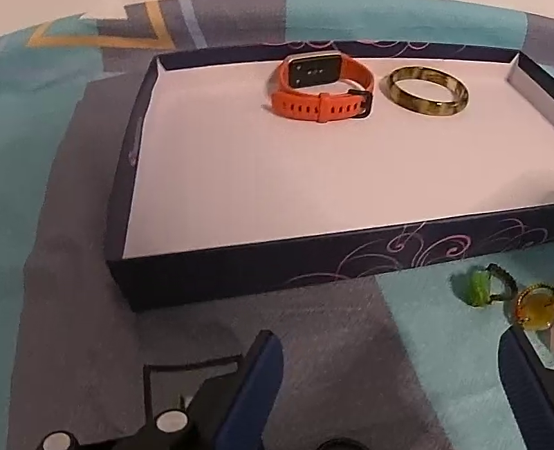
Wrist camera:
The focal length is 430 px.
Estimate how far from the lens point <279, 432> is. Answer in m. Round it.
Roughly 0.14 meters from the viewpoint.
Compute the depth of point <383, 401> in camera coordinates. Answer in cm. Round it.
14 centimeters from the camera.
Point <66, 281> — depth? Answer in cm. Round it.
I'd say 18 centimeters.
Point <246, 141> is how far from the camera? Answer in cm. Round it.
About 25 centimeters from the camera.
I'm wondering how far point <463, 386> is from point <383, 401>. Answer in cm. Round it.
Straight line: 3 centimeters.
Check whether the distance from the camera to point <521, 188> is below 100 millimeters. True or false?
false
